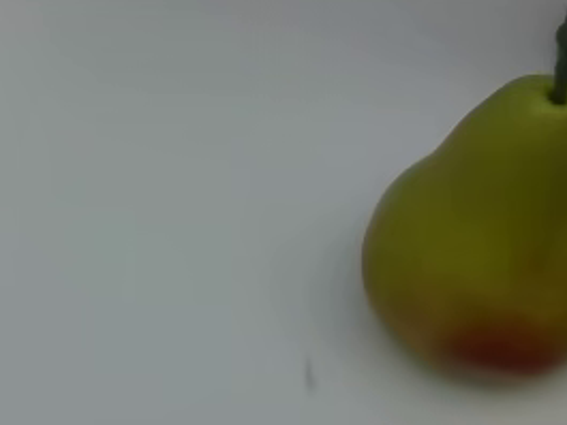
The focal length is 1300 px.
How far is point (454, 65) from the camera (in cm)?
44.7
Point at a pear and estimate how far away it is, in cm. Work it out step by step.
Pixel: (501, 259)
Endpoints: (458, 126), (531, 374)
Size in the image = √((531 - 458)² + (374 - 126)²) = 259 px
Real size ≈ 6.9 cm
Distance = focal length × real size / size in the image = 1300 × 6.9 / 259 = 34.6 cm
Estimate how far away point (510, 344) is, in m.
0.34
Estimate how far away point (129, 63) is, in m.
0.45
